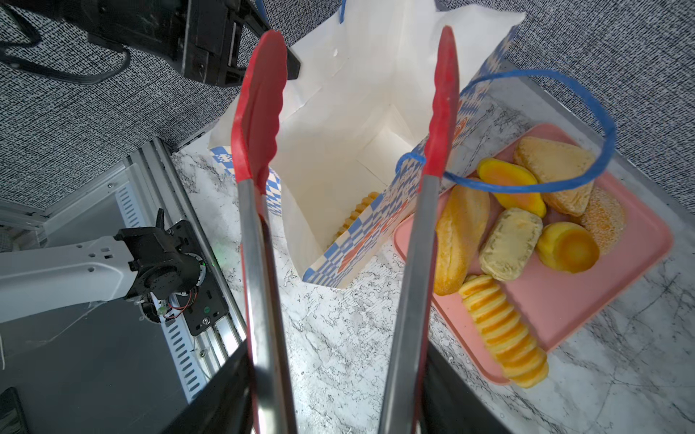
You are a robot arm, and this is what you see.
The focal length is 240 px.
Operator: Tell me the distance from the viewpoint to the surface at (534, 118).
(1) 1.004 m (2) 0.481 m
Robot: 2
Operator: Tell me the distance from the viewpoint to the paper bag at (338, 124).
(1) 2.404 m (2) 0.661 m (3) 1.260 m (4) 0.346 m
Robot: 4
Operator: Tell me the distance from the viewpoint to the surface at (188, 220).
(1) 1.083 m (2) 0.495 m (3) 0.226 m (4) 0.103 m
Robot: 2
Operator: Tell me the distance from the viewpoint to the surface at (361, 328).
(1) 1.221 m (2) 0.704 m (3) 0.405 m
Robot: 3
